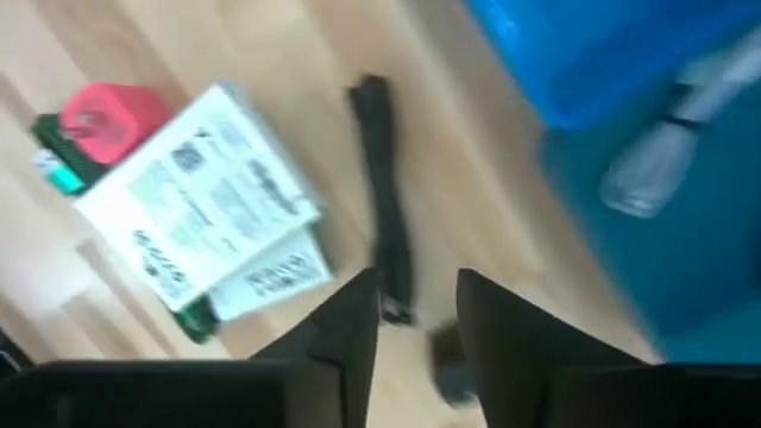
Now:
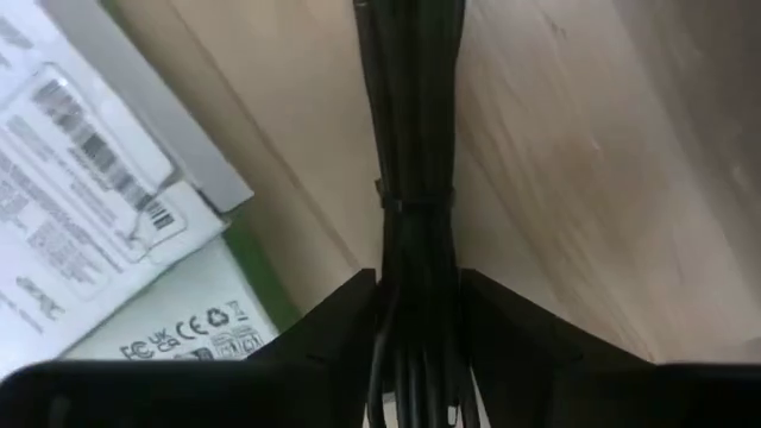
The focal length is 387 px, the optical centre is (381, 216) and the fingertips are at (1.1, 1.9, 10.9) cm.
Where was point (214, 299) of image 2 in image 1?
[297, 252]
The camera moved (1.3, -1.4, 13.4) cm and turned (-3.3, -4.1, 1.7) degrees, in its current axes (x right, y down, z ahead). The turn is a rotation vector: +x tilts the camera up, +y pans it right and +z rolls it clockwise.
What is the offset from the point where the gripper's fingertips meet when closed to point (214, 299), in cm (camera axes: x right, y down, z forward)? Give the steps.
Match in image 1: (297, 252)
Lens distortion: small
Corrected for the turn = (297, 252) rotated by (3.3, 4.1, -1.7) degrees = (327, 231)
Disparity in x = 327 - 214 = 113 px
Pixels from centre = 327 - 381 = -54 px
Depth = (focal length * move right - pixels from centre * move ahead) / disparity = (387 * 1.3 - (-54) * 13.4) / 113 = (503.1 - (-723.6)) / 113 = 1226.7 / 113 = 10.9 cm
Right of the camera = (x - centre x) * depth / focal length = (214 - 381) * 10.9 / 387 = -4.7 cm
Down from the camera = (y - centre y) * depth / focal length = (299 - 216) * 10.9 / 387 = 2.3 cm
Offset = (right, down, depth) - fingertips = (-4.7, 2.3, 10.9) - (1.1, 1.9, 10.9) = (-5.8, 0.4, 0.0) cm
If I closed now, would that point be between the fingertips? no
